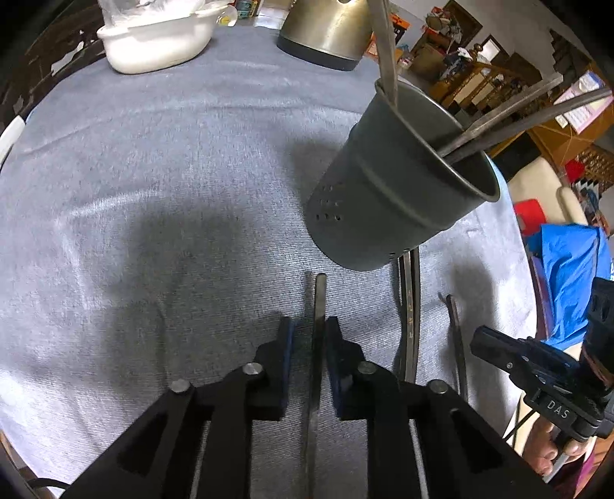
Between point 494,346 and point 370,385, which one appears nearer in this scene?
point 370,385

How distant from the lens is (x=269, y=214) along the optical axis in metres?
0.166

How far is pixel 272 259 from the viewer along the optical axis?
6.11 inches

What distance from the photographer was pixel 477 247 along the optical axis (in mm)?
259

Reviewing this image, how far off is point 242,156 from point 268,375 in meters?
0.168

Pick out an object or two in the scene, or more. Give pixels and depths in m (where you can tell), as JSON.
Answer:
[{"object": "dark grey perforated holder", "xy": [383, 200], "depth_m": 0.109}, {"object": "white bowl", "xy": [157, 42]}, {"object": "brass-coloured kettle", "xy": [326, 34]}]

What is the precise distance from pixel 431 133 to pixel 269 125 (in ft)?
0.494

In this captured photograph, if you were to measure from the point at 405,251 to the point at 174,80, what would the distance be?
315 millimetres

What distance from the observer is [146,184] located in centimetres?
14.0

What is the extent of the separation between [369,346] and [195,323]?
0.117 m

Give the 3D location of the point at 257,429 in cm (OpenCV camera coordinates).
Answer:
(-2.9, 9.7, 11.3)

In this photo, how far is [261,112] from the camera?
0.677 feet

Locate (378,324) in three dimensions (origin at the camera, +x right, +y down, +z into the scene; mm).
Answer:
(53, 45, 165)

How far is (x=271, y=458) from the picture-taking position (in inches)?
4.23

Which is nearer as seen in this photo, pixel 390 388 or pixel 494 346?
pixel 390 388

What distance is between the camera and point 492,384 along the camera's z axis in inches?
7.50

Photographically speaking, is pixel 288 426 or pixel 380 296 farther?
pixel 380 296

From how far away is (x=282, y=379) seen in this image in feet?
0.261
